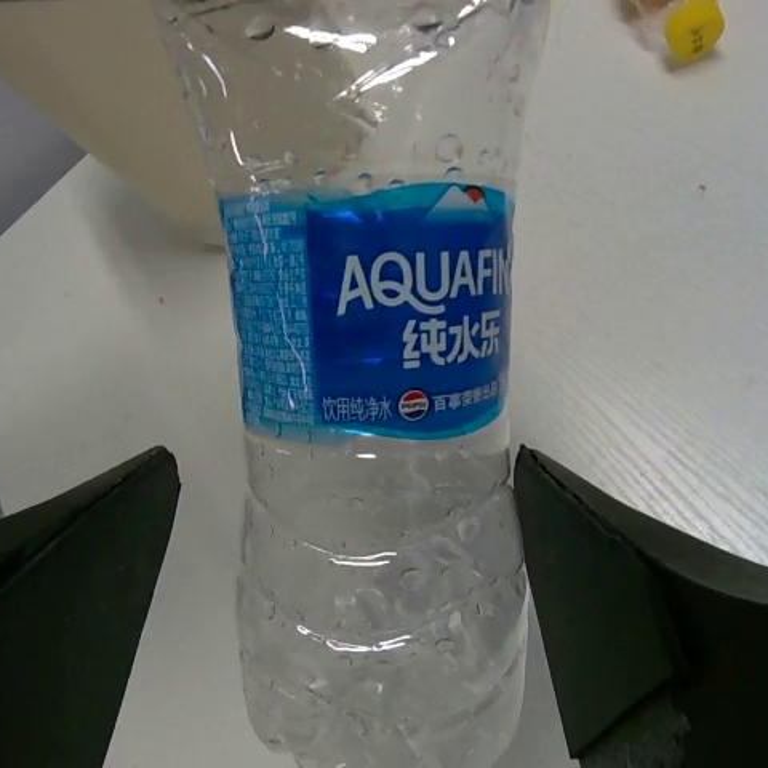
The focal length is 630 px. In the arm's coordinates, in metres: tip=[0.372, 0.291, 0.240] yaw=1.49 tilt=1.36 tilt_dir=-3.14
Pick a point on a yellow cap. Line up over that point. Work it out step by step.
Yellow cap: at (696, 24)
Where the gripper would land: (511, 597)
Error right in the image ≈ 0.154 m
Error up in the image ≈ 0.325 m
Image right, in the arm's axes = (cos(yaw), sin(yaw)) = (cos(1.49), sin(1.49)) = (0.081, 0.997)
Image up, in the arm's axes = (-sin(yaw), cos(yaw)) = (-0.997, 0.081)
Move = error right × image right + error up × image up = 0.154 × (0.081, 0.997) + 0.325 × (-0.997, 0.081) = (-0.312, 0.180) m
Goal = tip + move = (0.372, 0.291) + (-0.312, 0.180) = (0.060, 0.471) m
Distance to move = √((-0.312)² + 0.180²) = 0.360 m
Lined up before moving (within 0.02 m)? 0.360 ≥ 0.02, so no
